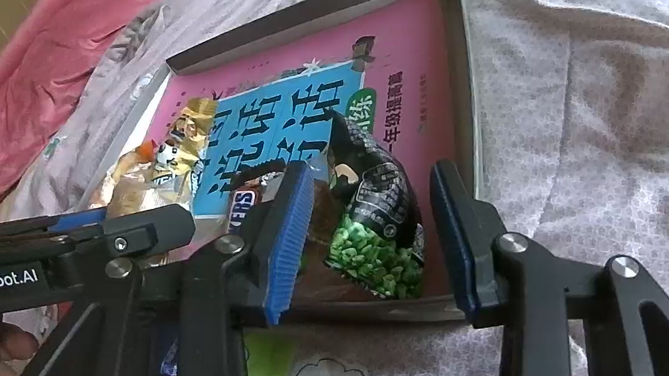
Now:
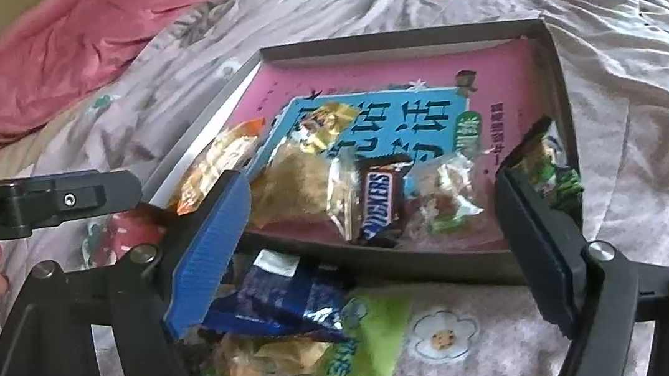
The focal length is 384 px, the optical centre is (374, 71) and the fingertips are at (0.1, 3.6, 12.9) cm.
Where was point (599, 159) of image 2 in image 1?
[532, 129]
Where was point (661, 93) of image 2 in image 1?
[614, 20]
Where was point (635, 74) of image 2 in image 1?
[576, 0]
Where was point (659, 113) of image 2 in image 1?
[614, 49]
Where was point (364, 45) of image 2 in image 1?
[262, 29]
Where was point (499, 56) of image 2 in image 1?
[403, 11]
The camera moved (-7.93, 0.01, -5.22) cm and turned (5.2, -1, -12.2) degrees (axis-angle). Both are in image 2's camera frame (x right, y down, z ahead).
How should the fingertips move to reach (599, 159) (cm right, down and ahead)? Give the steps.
Match in image 1: (532, 129)
Lens distortion: too large to triangulate
Depth by eye ≈ 21.6 cm
Right of the camera ≈ 14.8 cm
Down from the camera ≈ 5.8 cm
Offset = (right, down, depth) − fingertips = (14.8, 5.8, 21.6) − (0.1, 3.6, 12.9) = (14.7, 2.2, 8.7) cm
Between the fingers? no
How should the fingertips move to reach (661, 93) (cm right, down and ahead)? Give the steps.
Match in image 1: (614, 20)
Lens distortion: too large to triangulate
Depth by eye ≈ 21.9 cm
Right of the camera ≈ 20.7 cm
Down from the camera ≈ 1.5 cm
Offset = (right, down, depth) − fingertips = (20.7, 1.5, 21.9) − (0.1, 3.6, 12.9) = (20.6, -2.1, 9.0) cm
Between the fingers? no
